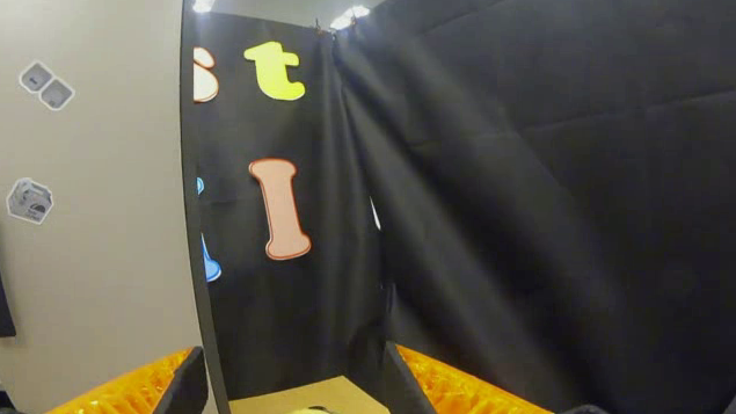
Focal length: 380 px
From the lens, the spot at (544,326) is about 0.723 m away.
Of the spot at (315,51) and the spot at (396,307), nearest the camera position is the spot at (396,307).
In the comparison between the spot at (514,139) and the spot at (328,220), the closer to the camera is the spot at (514,139).
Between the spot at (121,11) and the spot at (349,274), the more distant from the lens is the spot at (349,274).
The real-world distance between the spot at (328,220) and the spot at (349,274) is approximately 0.196 m.
